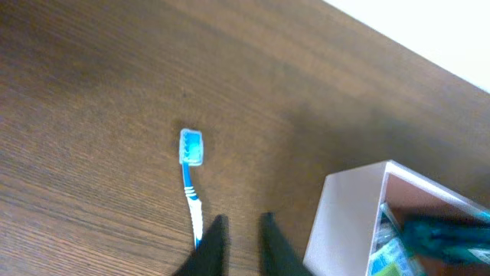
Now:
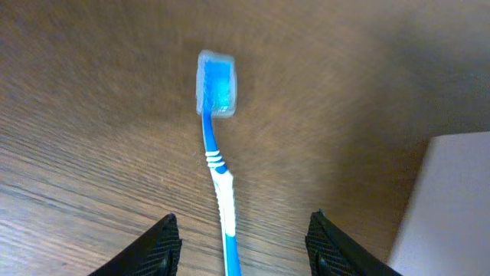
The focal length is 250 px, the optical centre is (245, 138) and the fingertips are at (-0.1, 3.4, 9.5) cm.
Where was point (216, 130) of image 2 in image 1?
[191, 174]
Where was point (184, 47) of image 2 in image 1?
[172, 124]
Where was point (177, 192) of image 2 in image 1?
[165, 214]
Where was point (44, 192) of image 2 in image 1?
[78, 216]
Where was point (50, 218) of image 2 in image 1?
[81, 233]
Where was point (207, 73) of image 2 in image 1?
[186, 141]
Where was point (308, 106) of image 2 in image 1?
[247, 159]
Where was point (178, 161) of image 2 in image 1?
[166, 194]
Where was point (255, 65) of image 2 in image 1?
[215, 135]
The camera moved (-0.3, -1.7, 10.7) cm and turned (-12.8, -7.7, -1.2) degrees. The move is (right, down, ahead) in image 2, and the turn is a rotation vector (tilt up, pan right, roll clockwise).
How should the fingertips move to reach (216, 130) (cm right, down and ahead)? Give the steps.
Same point in image 1: (191, 174)
Lens distortion: small
With the camera's turn undone = (191, 174) rotated by (12.8, 7.7, 1.2) degrees = (226, 117)
Shift in y = 117 − 130 = -13 px
Pixels from centre = 117 − 138 = -21 px
Depth = (focal length × move down − pixels from centre × move ahead) / shift = (250 × (-1.7) − (-21) × 10.7) / (-13) = (-425 − (-224.7)) / (-13) = -200.3 / (-13) = 15.4 cm
Right of the camera = (x − centre x) × depth / focal length = (216 − 245) × 15.4 / 250 = -1.8 cm
Down from the camera = (y − centre y) × depth / focal length = (130 − 138) × 15.4 / 250 = -0.5 cm
From the fingertips = (right, down, depth) − fingertips = (-1.8, -0.5, 15.4) − (-0.1, 3.4, 9.5) = (-1.7, -3.9, 5.9) cm
Between the fingers? no
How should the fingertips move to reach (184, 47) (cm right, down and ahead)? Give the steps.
Same point in image 1: (172, 124)
Lens distortion: small
With the camera's turn undone = (172, 124) rotated by (12.8, 7.7, 1.2) degrees = (206, 66)
Shift in x = 206 − 184 = 22 px
Pixels from centre = 206 − 245 = -39 px
Depth = (focal length × move right − pixels from centre × move ahead) / shift = (250 × (-0.3) − (-39) × 10.7) / 22 = (-75 − (-417.3)) / 22 = 342.3 / 22 = 15.6 cm
Right of the camera = (x − centre x) × depth / focal length = (184 − 245) × 15.6 / 250 = -3.8 cm
Down from the camera = (y − centre y) × depth / focal length = (47 − 138) × 15.6 / 250 = -5.7 cm
From the fingertips = (right, down, depth) − fingertips = (-3.8, -5.7, 15.6) − (-0.1, 3.4, 9.5) = (-3.7, -9.1, 6.1) cm
Between the fingers? no
